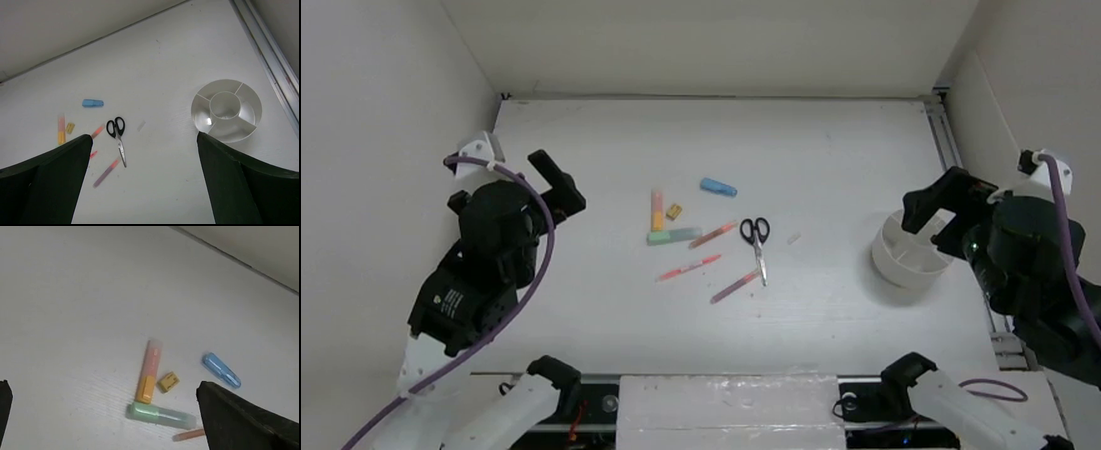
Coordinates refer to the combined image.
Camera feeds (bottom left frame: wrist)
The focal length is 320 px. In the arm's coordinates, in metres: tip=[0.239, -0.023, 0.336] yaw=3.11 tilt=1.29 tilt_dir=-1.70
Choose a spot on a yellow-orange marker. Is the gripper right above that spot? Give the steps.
Yellow-orange marker: at (148, 371)
Spot straight below the gripper: (40, 448)
Offset right in the image: about 0.166 m
Offset up in the image: about 0.127 m
Image right, in the arm's axes = (cos(yaw), sin(yaw)) = (cos(3.11), sin(3.11)) = (-1.000, 0.032)
Image up, in the arm's axes = (-sin(yaw), cos(yaw)) = (-0.032, -1.000)
Move = offset right * image right + offset up * image up = 0.166 * (-1.000, 0.032) + 0.127 * (-0.032, -1.000) = (-0.170, -0.122) m
Goal = tip + move = (0.239, -0.023) + (-0.170, -0.122) = (0.069, -0.145) m
Length of the move = sqrt((-0.170)^2 + (-0.122)^2) = 0.209 m
Lined up (within 0.02 m)? 0.209 >= 0.02, so no
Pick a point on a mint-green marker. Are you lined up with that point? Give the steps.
Mint-green marker: at (160, 415)
Spot straight below the gripper: (40, 448)
Offset right in the image: about 0.181 m
Offset up in the image: about 0.055 m
Image right, in the arm's axes = (cos(yaw), sin(yaw)) = (cos(3.11), sin(3.11)) = (-1.000, 0.032)
Image up, in the arm's axes = (-sin(yaw), cos(yaw)) = (-0.032, -1.000)
Move = offset right * image right + offset up * image up = 0.181 * (-1.000, 0.032) + 0.055 * (-0.032, -1.000) = (-0.183, -0.049) m
Goal = tip + move = (0.239, -0.023) + (-0.183, -0.049) = (0.056, -0.072) m
Length of the move = sqrt((-0.183)^2 + (-0.049)^2) = 0.189 m
Lined up (within 0.02 m)? 0.189 >= 0.02, so no
